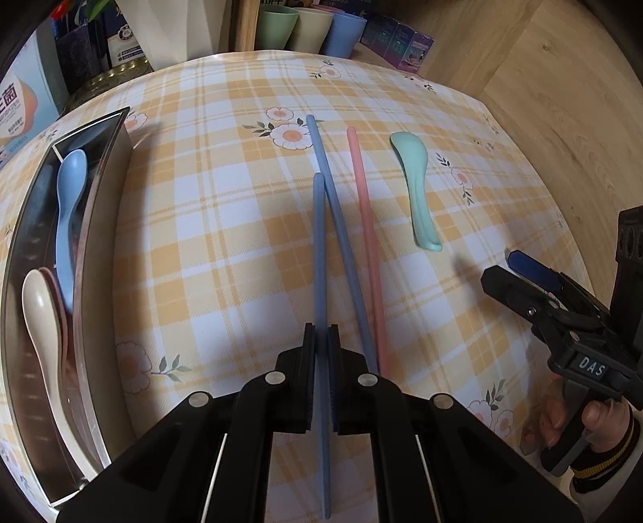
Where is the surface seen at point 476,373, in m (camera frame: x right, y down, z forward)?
(0.112, 0.076, 0.140)

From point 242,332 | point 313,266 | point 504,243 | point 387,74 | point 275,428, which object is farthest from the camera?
point 387,74

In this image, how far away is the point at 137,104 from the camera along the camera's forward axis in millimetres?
175

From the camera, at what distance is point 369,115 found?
23.0cm

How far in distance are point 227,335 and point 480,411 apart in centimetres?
17.9

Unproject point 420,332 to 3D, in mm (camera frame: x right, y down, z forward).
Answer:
(64, 41, 143)

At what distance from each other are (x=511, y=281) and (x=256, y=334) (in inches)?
5.69

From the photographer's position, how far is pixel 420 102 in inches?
11.34

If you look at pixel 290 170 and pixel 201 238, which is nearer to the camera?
pixel 201 238

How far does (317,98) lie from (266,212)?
0.547 feet

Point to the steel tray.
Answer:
[109,225]

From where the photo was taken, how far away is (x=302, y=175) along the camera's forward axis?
17.1 cm

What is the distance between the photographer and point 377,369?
12.9cm

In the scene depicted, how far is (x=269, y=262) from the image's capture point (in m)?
0.140

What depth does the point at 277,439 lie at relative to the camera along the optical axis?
10.3 centimetres

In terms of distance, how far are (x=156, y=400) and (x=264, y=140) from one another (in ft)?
0.647

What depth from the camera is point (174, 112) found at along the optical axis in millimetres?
177

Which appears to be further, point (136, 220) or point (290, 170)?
point (290, 170)
